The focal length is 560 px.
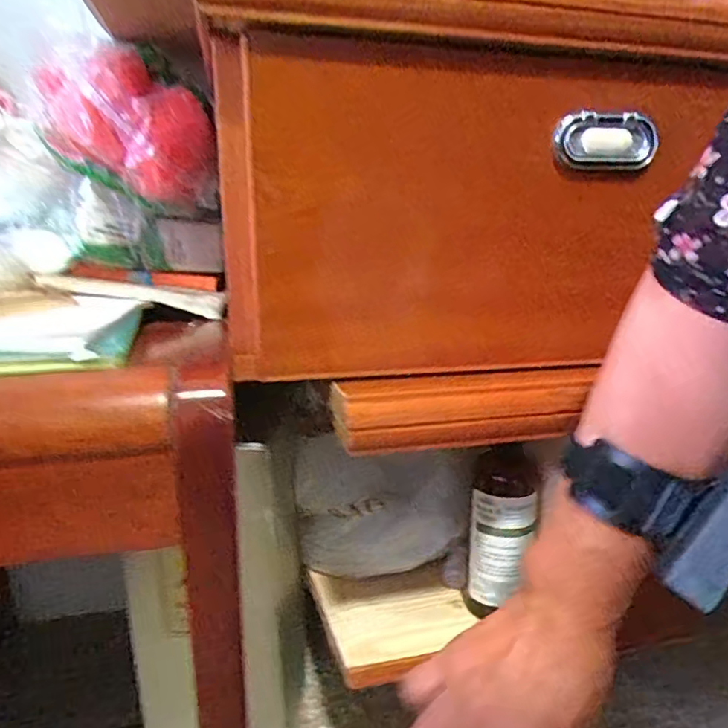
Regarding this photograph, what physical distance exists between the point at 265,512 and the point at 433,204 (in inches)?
10.35

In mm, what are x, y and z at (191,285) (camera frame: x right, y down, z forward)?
(-155, -70, 504)

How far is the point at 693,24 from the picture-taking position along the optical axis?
348 mm

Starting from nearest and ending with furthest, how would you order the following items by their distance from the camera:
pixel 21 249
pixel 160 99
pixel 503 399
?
pixel 503 399 < pixel 160 99 < pixel 21 249

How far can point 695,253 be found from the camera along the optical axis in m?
0.249

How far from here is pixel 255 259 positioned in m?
0.339

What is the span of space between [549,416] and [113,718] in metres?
0.526

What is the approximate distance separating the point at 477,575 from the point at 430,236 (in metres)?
0.289

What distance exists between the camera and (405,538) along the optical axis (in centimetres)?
50.6

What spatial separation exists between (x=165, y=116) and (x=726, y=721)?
774 mm

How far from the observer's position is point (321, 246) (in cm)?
35.6

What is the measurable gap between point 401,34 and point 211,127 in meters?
0.184

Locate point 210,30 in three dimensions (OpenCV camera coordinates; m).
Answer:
(-0.086, -0.187, 0.316)

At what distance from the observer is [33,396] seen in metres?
0.287

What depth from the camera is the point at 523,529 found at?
454mm

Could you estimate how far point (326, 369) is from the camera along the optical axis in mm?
363

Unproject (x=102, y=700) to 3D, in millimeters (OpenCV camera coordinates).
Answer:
(-260, 335, 555)

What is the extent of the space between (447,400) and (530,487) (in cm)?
14.5

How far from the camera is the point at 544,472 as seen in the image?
1.478 feet

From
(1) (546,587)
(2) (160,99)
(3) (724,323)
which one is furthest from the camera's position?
(2) (160,99)

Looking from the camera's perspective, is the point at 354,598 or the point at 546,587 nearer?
the point at 546,587

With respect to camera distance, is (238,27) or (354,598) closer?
(238,27)

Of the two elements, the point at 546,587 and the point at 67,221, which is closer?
the point at 546,587
